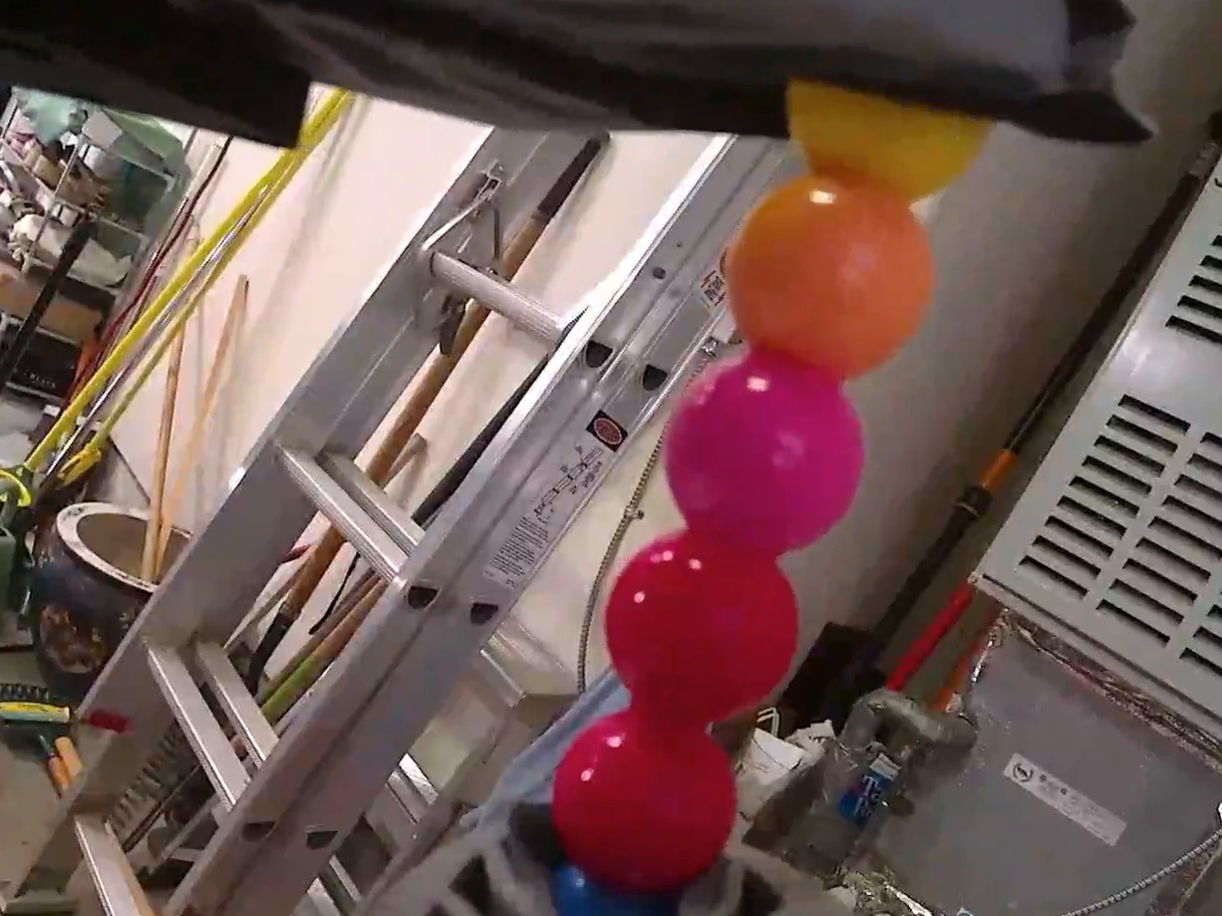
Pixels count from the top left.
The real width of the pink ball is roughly 21 millimeters.
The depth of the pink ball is 100 millimeters.
